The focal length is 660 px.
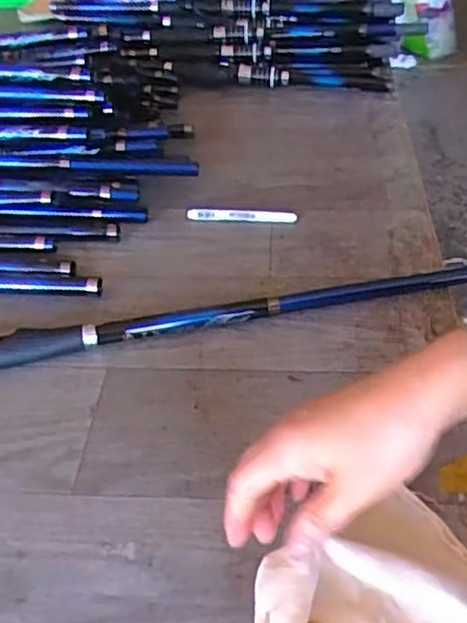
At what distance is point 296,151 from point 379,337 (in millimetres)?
323

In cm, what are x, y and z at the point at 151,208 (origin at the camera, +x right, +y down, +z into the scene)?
(-9.2, -11.6, 74.5)

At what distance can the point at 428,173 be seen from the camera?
7.138ft

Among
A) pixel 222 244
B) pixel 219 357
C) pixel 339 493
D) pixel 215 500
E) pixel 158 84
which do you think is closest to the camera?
pixel 339 493

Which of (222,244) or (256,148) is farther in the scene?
(256,148)

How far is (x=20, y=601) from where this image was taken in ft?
1.444

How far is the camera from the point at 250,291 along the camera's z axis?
65.9 cm

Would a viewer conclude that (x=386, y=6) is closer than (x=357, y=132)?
No

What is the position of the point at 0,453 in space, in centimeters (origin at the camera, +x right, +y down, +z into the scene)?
(-18.1, 11.0, 52.5)

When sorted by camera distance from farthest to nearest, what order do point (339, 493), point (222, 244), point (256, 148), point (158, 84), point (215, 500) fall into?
1. point (158, 84)
2. point (256, 148)
3. point (222, 244)
4. point (215, 500)
5. point (339, 493)

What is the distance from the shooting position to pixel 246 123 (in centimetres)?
88.5

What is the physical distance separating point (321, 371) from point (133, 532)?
20.7 centimetres

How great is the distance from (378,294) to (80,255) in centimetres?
31.1

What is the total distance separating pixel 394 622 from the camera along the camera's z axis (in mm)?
404

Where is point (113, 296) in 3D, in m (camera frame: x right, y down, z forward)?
(-0.119, -0.015, 0.660)

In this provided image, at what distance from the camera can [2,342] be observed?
22.93 inches

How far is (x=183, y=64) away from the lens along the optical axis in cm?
97.7

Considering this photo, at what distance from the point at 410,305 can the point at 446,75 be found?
230.0 cm

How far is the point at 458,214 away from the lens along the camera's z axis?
6.513 ft

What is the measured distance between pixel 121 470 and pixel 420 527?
0.727ft

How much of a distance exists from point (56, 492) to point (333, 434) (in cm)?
24.8

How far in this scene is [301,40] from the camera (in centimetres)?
97.2

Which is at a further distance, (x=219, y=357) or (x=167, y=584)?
(x=219, y=357)
